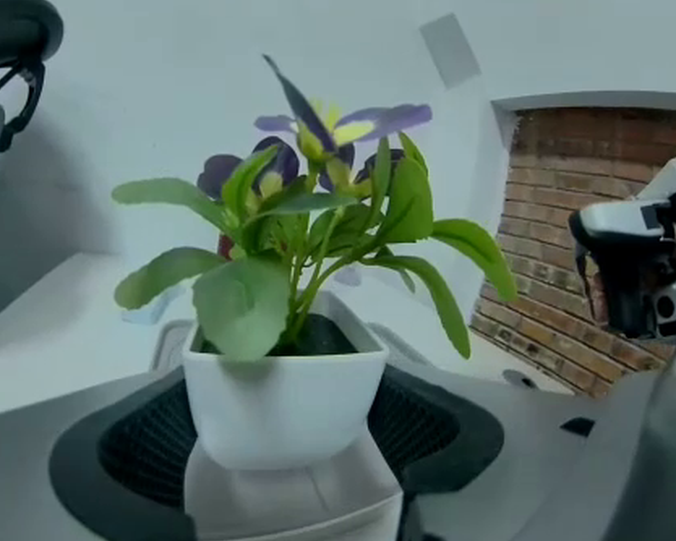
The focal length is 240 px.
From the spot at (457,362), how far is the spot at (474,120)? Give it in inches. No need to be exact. ~28 inches
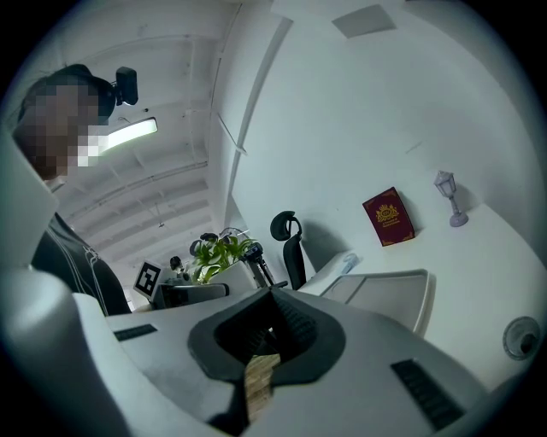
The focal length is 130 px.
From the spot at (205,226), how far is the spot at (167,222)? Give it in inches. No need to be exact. ~59 inches
